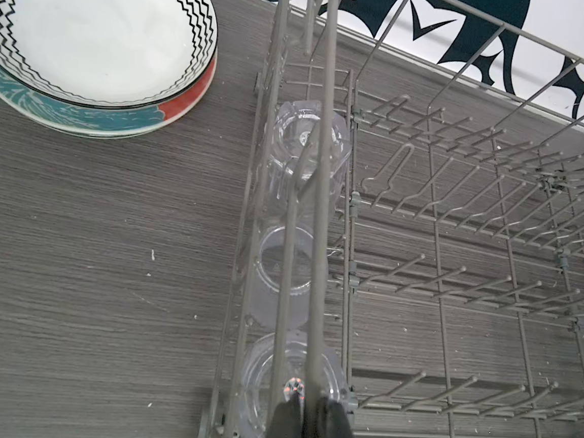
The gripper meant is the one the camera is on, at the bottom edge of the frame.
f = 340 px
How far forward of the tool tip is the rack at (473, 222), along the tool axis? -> 356 millimetres
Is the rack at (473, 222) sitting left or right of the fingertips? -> right
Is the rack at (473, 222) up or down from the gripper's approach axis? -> down
